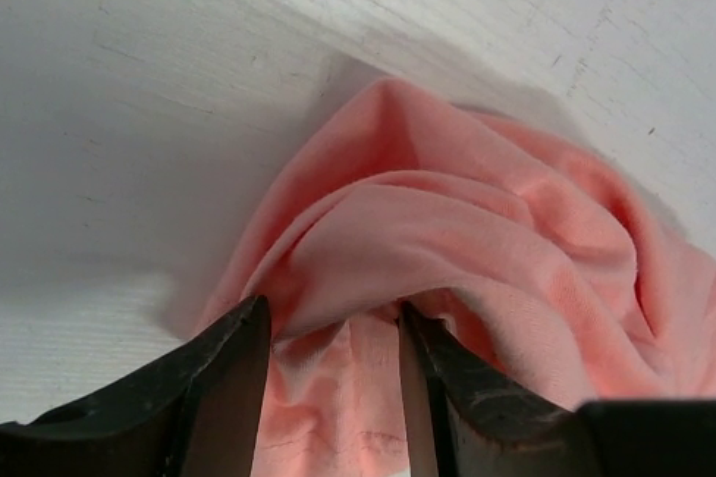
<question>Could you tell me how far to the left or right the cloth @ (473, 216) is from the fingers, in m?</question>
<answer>0.034 meters to the right</answer>
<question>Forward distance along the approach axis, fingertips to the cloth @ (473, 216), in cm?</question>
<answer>about 1.1 centimeters</answer>
